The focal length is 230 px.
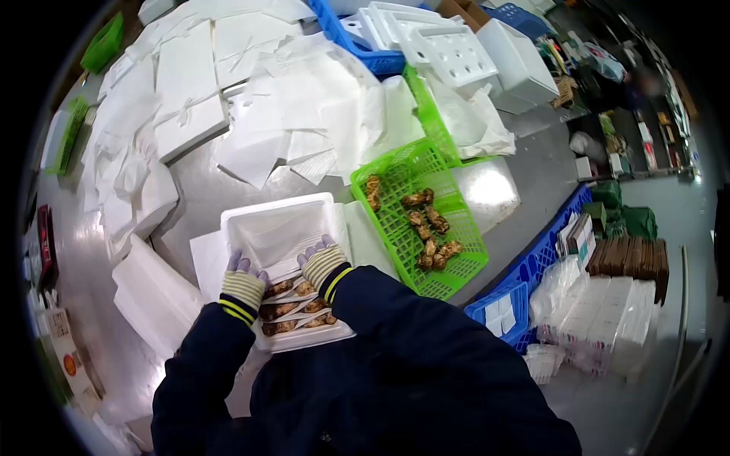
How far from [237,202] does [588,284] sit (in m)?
2.278

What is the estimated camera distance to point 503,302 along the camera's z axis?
4.758ft

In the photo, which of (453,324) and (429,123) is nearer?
(453,324)

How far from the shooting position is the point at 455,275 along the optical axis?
56.7 centimetres

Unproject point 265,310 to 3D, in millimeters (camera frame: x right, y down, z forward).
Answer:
(-239, 142, 436)

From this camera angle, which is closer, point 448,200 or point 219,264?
point 219,264

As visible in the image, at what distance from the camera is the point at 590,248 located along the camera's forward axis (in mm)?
1526

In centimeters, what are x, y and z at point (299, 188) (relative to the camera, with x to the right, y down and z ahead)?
(-18.3, -12.5, 50.8)

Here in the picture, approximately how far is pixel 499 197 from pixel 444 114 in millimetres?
720

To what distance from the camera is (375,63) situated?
0.504 metres

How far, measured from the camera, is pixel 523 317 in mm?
1485

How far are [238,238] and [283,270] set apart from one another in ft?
0.388

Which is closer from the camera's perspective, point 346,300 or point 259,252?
point 346,300

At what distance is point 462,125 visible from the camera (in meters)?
0.463

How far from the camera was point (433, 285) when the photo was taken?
22.67 inches

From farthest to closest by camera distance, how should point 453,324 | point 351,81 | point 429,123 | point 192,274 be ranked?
point 429,123 > point 351,81 > point 192,274 > point 453,324

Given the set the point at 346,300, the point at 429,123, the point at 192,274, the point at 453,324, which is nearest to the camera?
the point at 453,324

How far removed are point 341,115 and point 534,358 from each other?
2.062 meters

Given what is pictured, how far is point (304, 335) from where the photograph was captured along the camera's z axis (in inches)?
17.61

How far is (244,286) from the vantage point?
1.169 feet

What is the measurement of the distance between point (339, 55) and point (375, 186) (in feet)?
1.322

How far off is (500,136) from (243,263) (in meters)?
0.702

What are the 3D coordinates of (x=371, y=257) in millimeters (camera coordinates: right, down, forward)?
(-18, 33, 558)
